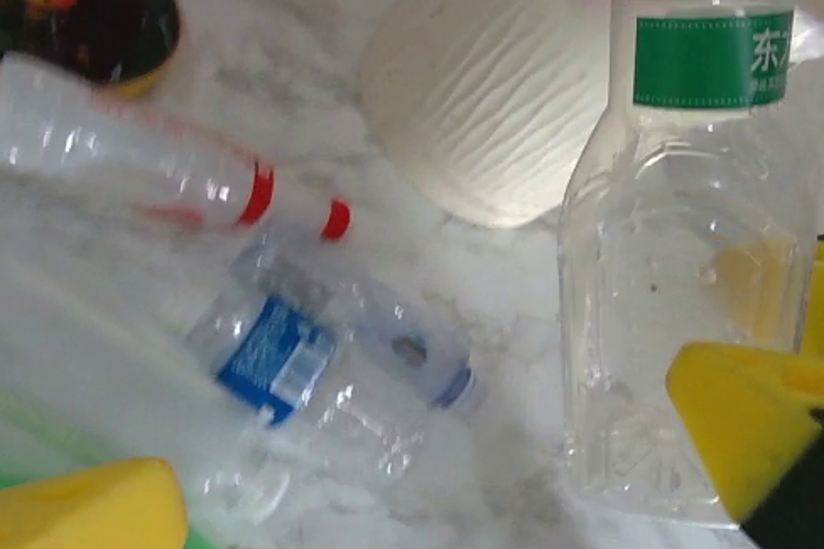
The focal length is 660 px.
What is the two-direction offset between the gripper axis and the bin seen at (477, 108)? left: 0.030 meters / down: 0.045 meters
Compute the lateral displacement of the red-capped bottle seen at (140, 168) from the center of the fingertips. left: 0.205 meters
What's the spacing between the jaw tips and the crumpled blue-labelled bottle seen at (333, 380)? 0.289 meters
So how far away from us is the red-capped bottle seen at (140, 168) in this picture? 0.356 meters
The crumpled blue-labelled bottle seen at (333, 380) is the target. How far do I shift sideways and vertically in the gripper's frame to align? left: 0.102 meters / down: 0.151 meters
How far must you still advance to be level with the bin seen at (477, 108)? 0.401 meters
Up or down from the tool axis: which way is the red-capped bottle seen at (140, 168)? down
